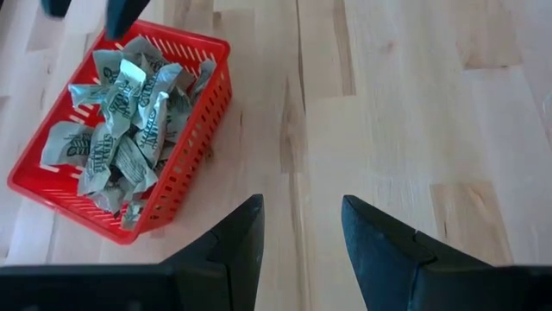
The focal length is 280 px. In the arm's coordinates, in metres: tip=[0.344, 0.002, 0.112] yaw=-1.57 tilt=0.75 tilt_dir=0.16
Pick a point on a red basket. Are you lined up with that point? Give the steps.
Red basket: pixel (45, 182)
Going straight down, the gripper lands at: (313, 237)
Error right in the picture ≈ -0.195 m
Error up in the picture ≈ 0.038 m
Picture right, in the arm's axes = (cos(yaw), sin(yaw)) = (cos(-1.57), sin(-1.57)) = (0.001, -1.000)
Picture up, in the arm's axes = (-sin(yaw), cos(yaw)) = (1.000, 0.001)
Move = error right × picture right + error up × picture up = -0.195 × (0.001, -1.000) + 0.038 × (1.000, 0.001) = (0.038, 0.195) m
Target = tip + move = (0.344, 0.002) + (0.038, 0.195) = (0.382, 0.197) m
Distance to move = √(0.038² + 0.195²) = 0.199 m
Lined up (within 0.02 m)? 0.199 ≥ 0.02, so no
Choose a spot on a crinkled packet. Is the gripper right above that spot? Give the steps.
Crinkled packet: pixel (65, 150)
Going straight down, the gripper lands at: (313, 237)
Error right in the picture ≈ -0.174 m
Error up in the picture ≈ 0.058 m
Picture right, in the arm's axes = (cos(yaw), sin(yaw)) = (cos(-1.57), sin(-1.57)) = (0.001, -1.000)
Picture up, in the arm's axes = (-sin(yaw), cos(yaw)) = (1.000, 0.001)
Move = error right × picture right + error up × picture up = -0.174 × (0.001, -1.000) + 0.058 × (1.000, 0.001) = (0.058, 0.174) m
Target = tip + move = (0.344, 0.002) + (0.058, 0.174) = (0.402, 0.176) m
Distance to move = √(0.058² + 0.174²) = 0.183 m
Lined up (within 0.02 m)? 0.183 ≥ 0.02, so no
